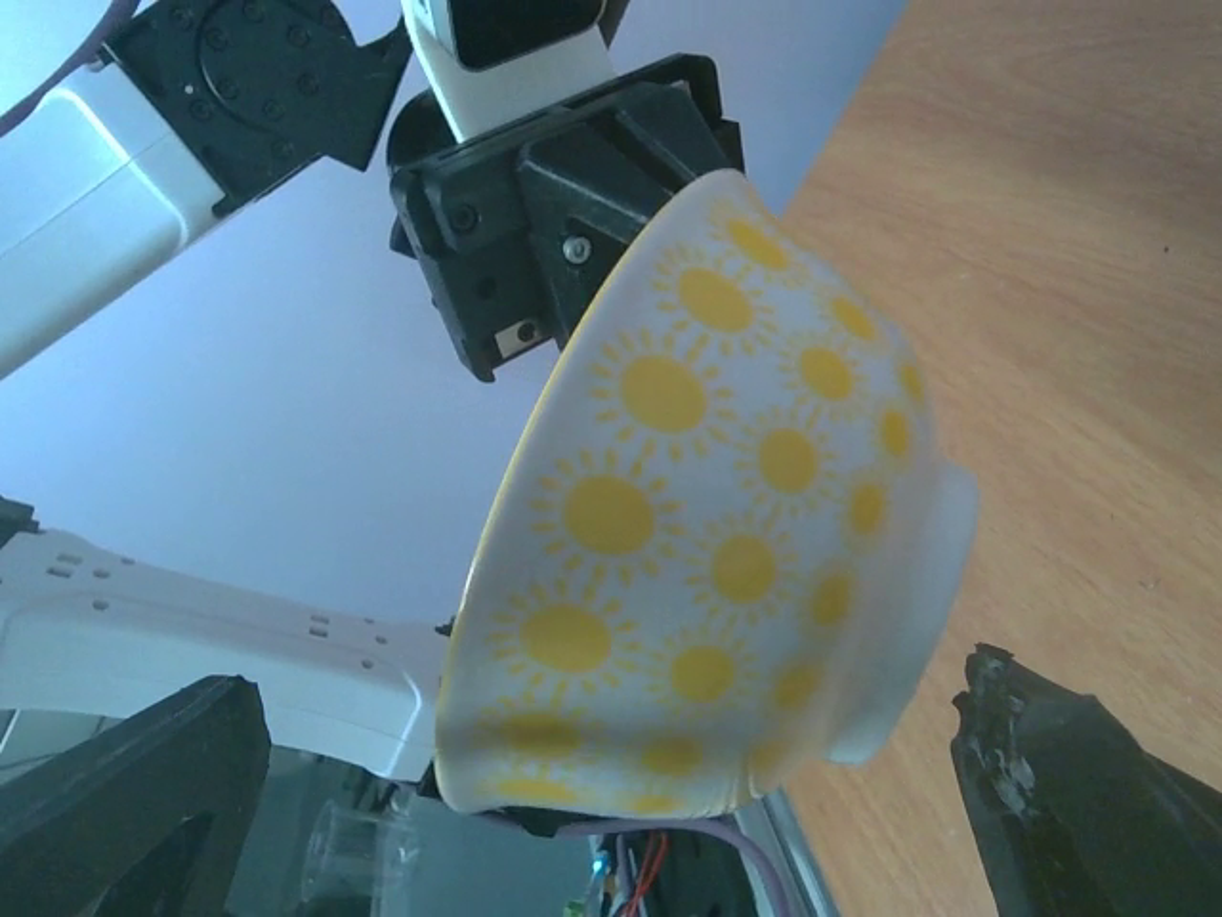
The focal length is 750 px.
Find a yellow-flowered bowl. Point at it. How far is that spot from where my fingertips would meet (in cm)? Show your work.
Where the fingertips would meet: pixel (610, 719), depth ≈ 9.5 cm
Yellow-flowered bowl: pixel (718, 564), depth ≈ 9.1 cm
Forward = object depth - fingertip depth = 9.1 - 9.5 = -0.4 cm
Right of the fingertips ≈ 1.3 cm
Down from the fingertips ≈ -2.0 cm
Distance = sqrt(forward^2 + right^2 + down^2) = sqrt((-0.4)^2 + 1.3^2 + (-2.0)^2) = 2.4 cm
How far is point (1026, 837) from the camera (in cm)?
8.1
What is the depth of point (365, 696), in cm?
34.1
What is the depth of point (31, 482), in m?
0.595
